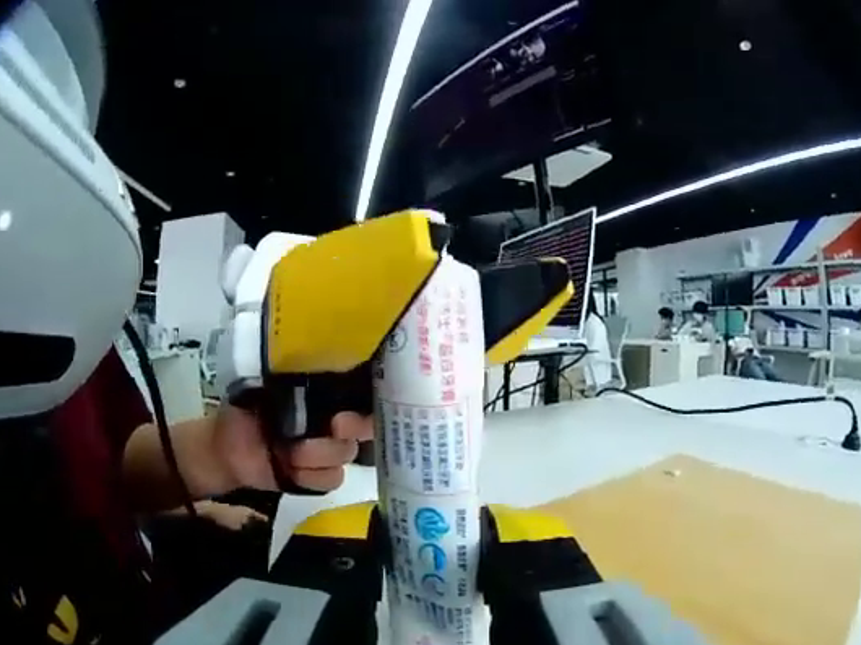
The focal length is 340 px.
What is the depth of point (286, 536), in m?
0.208
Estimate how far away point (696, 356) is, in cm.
267.9
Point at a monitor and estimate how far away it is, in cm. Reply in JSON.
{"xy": [567, 239], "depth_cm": 60.1}
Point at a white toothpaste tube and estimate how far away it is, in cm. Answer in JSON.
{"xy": [431, 361], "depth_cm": 7.9}
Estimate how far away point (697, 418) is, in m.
0.433
